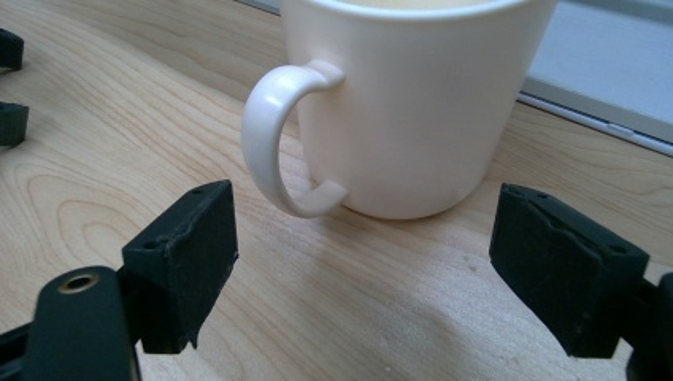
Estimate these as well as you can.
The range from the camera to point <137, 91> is 0.212 m.
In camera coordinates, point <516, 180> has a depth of 0.155 m.
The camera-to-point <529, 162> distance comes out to 0.160 m.
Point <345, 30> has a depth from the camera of 0.082 m.
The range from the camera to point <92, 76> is 0.224 m.
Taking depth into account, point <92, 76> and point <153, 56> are 0.040 m apart.
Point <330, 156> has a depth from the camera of 0.125 m.
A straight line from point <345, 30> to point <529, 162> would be 0.120 m long.
